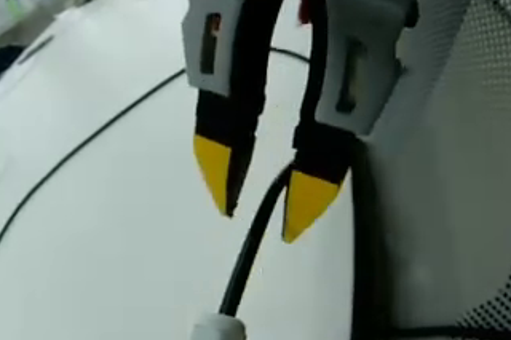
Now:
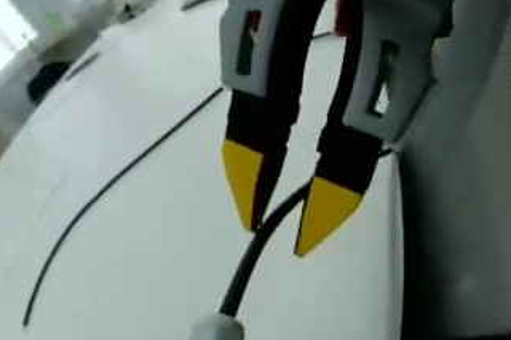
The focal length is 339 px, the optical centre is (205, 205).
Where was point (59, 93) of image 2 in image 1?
[12, 77]
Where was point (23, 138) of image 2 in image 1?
out of view
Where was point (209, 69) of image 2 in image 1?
[166, 52]
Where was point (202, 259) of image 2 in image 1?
[146, 245]
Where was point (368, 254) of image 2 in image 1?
[316, 241]
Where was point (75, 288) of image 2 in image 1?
[22, 276]
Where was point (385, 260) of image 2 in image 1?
[334, 248]
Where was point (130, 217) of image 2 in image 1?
[76, 203]
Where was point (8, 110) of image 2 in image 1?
out of view
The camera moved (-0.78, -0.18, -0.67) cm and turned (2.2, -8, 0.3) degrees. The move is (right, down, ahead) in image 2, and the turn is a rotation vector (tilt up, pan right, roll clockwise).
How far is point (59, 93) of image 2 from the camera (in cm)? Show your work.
Match in image 1: (12, 77)
Lens distortion: too large to triangulate
Depth ≈ 111.1 cm
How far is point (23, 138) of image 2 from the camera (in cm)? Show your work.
Match in image 1: out of view, so can't triangulate
Depth ≈ 102.3 cm
